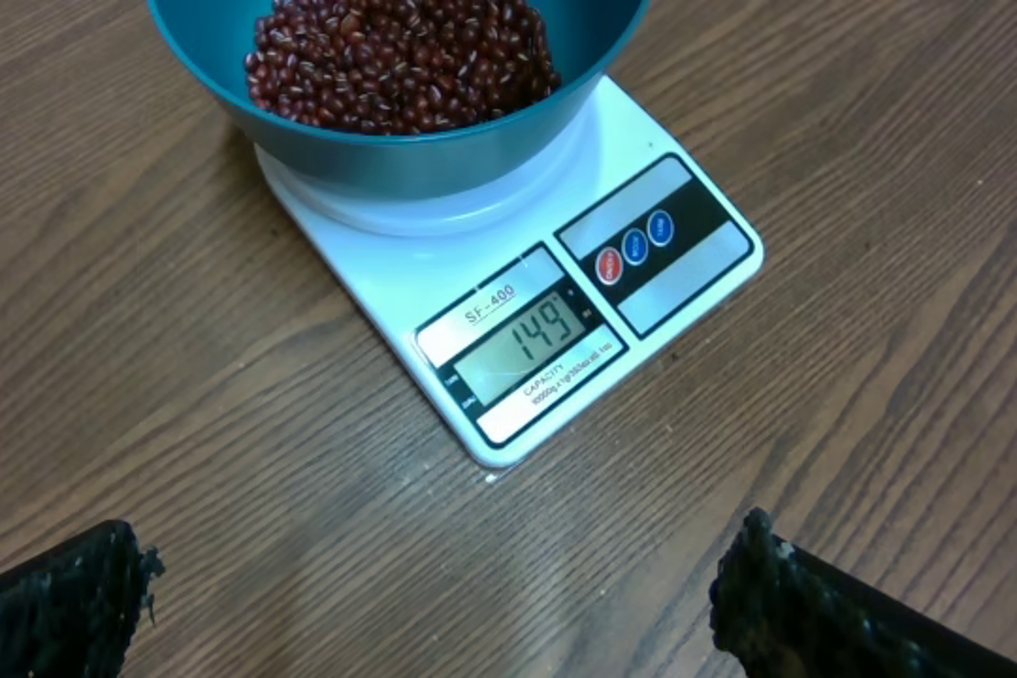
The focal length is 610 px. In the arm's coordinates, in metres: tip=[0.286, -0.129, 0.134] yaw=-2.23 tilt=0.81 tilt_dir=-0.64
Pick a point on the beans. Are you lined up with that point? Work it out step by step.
Beans: pixel (402, 53)
Spot straight below the gripper: (446, 563)
Offset right in the image: about -0.017 m
Offset up in the image: about 0.182 m
Image right, in the arm's axes = (cos(yaw), sin(yaw)) = (cos(-2.23), sin(-2.23)) = (-0.612, -0.790)
Image up, in the arm's axes = (-sin(yaw), cos(yaw)) = (0.790, -0.612)
Move = offset right * image right + offset up * image up = -0.017 * (-0.612, -0.790) + 0.182 * (0.790, -0.612) = (0.154, -0.098) m
Goal = tip + move = (0.286, -0.129) + (0.154, -0.098) = (0.440, -0.227) m
Length of the move = sqrt(0.154^2 + (-0.098)^2) = 0.183 m
Lined up (within 0.02 m)? 0.183 >= 0.02, so no
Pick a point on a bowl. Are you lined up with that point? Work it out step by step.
Bowl: pixel (402, 168)
Spot straight below the gripper: (446, 563)
Offset right in the image: about -0.013 m
Offset up in the image: about 0.114 m
Image right, in the arm's axes = (cos(yaw), sin(yaw)) = (cos(-2.23), sin(-2.23)) = (-0.612, -0.790)
Image up, in the arm's axes = (-sin(yaw), cos(yaw)) = (0.790, -0.612)
Move = offset right * image right + offset up * image up = -0.013 * (-0.612, -0.790) + 0.114 * (0.790, -0.612) = (0.098, -0.059) m
Goal = tip + move = (0.286, -0.129) + (0.098, -0.059) = (0.384, -0.188) m
Length of the move = sqrt(0.098^2 + (-0.059)^2) = 0.114 m
Lined up (within 0.02 m)? 0.114 >= 0.02, so no
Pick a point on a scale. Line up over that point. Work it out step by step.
Scale: pixel (680, 258)
Spot straight below the gripper: (446, 563)
Offset right in the image: about 0.096 m
Offset up in the image: about 0.118 m
Image right, in the arm's axes = (cos(yaw), sin(yaw)) = (cos(-2.23), sin(-2.23)) = (-0.612, -0.790)
Image up, in the arm's axes = (-sin(yaw), cos(yaw)) = (0.790, -0.612)
Move = offset right * image right + offset up * image up = 0.096 * (-0.612, -0.790) + 0.118 * (0.790, -0.612) = (0.034, -0.148) m
Goal = tip + move = (0.286, -0.129) + (0.034, -0.148) = (0.320, -0.277) m
Length of the move = sqrt(0.034^2 + (-0.148)^2) = 0.152 m
Lined up before moving (within 0.02 m)? 0.152 >= 0.02, so no
